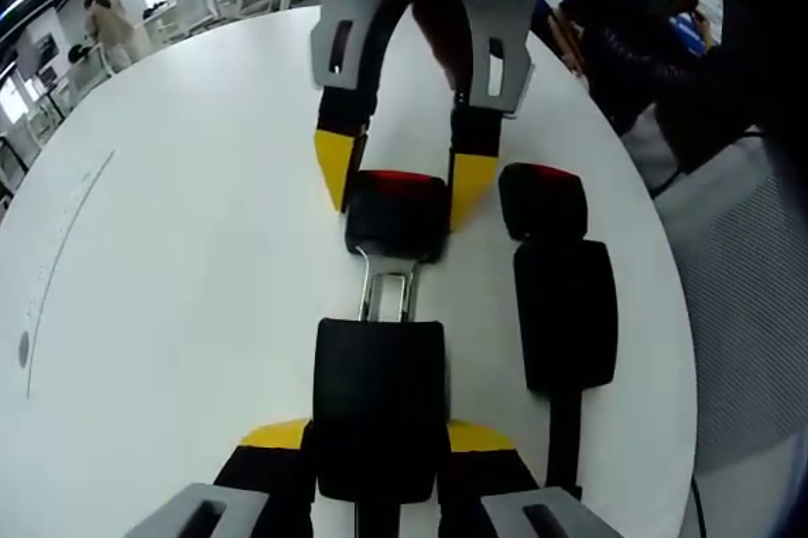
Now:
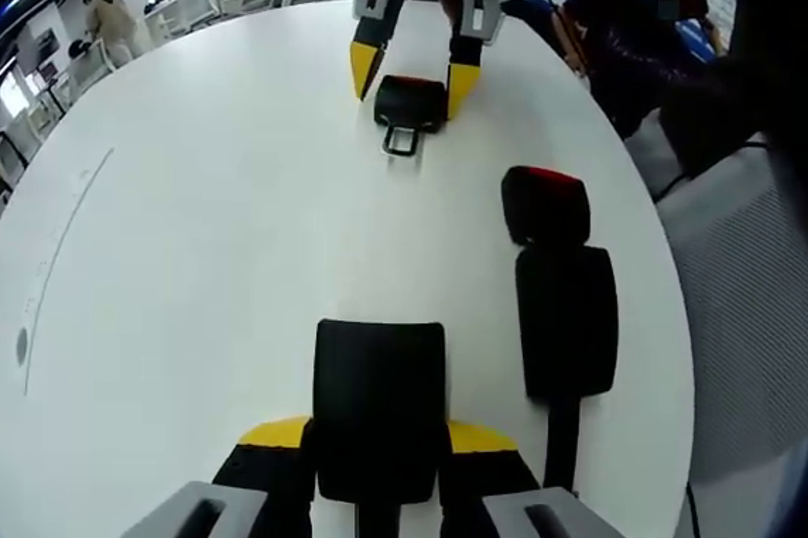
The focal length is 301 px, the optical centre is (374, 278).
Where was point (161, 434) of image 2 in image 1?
[163, 435]
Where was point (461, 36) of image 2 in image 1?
moved
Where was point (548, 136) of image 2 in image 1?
[544, 133]
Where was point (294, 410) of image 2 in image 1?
[294, 411]
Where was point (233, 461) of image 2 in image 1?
on the gripper
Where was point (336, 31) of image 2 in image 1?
hidden
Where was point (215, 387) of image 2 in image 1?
[216, 387]
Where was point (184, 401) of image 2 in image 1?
[185, 402]
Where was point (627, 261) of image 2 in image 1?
[626, 256]
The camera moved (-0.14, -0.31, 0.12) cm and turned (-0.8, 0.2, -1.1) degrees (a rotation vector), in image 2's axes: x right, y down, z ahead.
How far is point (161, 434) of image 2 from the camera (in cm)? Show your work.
In image 1: (163, 435)
Lens distortion: too large to triangulate
Depth ≈ 12.1 cm
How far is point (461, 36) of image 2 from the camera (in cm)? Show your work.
In image 1: it moved, so can't triangulate
Depth ≈ 15.6 cm
